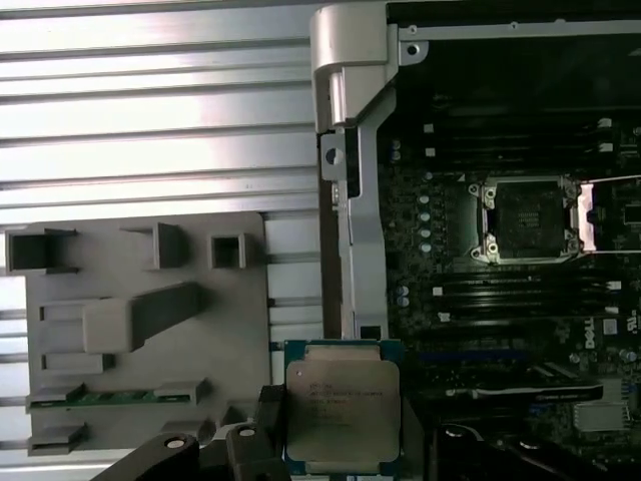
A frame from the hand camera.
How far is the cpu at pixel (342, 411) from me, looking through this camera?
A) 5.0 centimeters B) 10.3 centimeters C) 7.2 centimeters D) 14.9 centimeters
D
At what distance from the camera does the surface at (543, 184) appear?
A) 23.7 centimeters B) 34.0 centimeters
B
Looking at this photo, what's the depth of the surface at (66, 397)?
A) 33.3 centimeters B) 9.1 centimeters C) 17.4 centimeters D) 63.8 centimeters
A
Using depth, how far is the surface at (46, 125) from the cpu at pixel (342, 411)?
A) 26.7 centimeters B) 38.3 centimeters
B
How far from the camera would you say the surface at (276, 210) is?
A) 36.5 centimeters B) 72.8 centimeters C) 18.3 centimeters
A
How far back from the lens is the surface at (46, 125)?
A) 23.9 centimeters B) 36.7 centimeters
B
